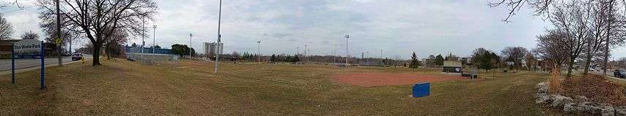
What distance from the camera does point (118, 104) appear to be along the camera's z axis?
12.4 m

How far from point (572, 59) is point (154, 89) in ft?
72.6

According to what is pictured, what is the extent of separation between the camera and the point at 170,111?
42.0 ft

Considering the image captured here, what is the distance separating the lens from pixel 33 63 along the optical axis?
3079 cm

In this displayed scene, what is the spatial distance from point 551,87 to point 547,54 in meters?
39.4

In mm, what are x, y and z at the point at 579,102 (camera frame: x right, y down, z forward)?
(6464, 1086, 10717)

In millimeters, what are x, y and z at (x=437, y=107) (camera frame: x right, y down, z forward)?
(3951, 1578, 13908)

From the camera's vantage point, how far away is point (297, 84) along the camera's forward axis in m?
26.5

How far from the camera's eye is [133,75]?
21.2 m

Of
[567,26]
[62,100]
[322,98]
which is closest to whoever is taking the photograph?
[62,100]

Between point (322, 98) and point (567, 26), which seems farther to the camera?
point (567, 26)

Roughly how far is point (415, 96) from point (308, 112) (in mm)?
5157

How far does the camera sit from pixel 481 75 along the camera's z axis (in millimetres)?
44384

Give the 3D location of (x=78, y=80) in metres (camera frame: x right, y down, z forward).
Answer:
(-8.72, 0.85, 16.19)

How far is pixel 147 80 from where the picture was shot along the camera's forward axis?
19.7 meters

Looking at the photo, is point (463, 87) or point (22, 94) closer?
point (22, 94)

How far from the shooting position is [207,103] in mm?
15109

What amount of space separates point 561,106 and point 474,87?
29.3ft

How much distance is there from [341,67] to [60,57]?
176 ft

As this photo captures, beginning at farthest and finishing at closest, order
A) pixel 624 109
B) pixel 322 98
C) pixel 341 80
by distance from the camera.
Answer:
pixel 341 80 → pixel 322 98 → pixel 624 109

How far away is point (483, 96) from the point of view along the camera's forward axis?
1494cm

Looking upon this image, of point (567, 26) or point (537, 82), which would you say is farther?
point (567, 26)

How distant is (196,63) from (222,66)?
11645 mm
